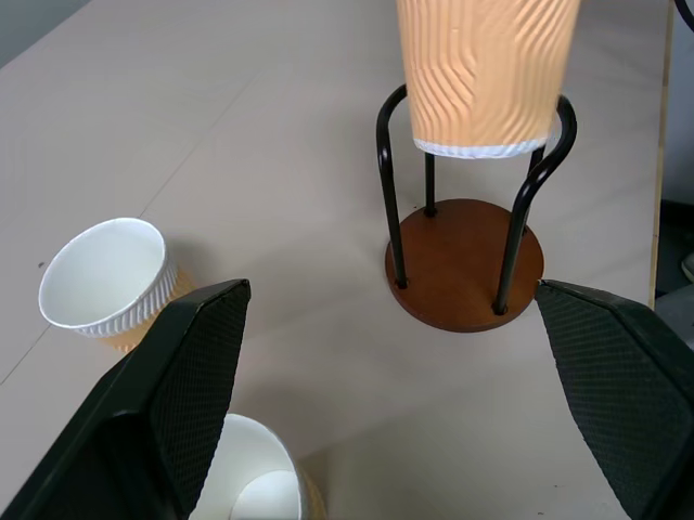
the point at (517, 68) z distance from camera: 14.6 cm
straight-line distance the point at (562, 55) to the point at (650, 122): 24.9 cm
distance camera to the point at (650, 122): 33.3 cm
